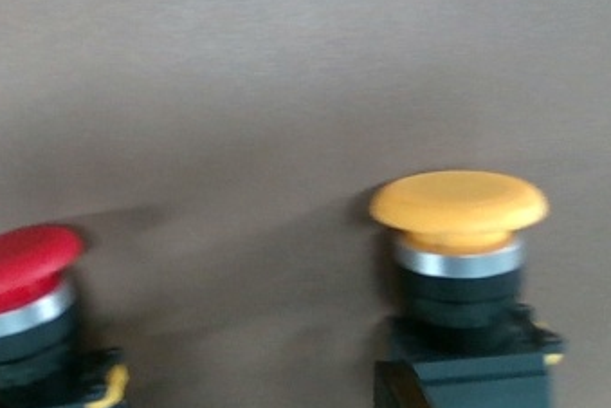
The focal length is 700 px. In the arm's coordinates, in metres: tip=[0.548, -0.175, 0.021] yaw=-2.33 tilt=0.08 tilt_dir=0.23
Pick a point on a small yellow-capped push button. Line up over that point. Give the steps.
Small yellow-capped push button: at (446, 210)
Where the gripper would land: (181, 329)
Offset right in the picture ~ 0.064 m
Offset up in the picture ~ 0.039 m
Picture right, in the arm's axes = (cos(yaw), sin(yaw)) = (cos(-2.33), sin(-2.33)) = (-0.688, -0.725)
Picture up, in the arm's axes = (-sin(yaw), cos(yaw)) = (0.725, -0.688)
Move = offset right * picture right + offset up * picture up = 0.064 * (-0.688, -0.725) + 0.039 * (0.725, -0.688) = (-0.016, -0.073) m
New position = tip + move = (0.548, -0.175) + (-0.016, -0.073) = (0.532, -0.248) m
Length of the move = sqrt((-0.016)**2 + (-0.073)**2) = 0.075 m
Already lined up (within 0.02 m)? 0.075 >= 0.02, so no
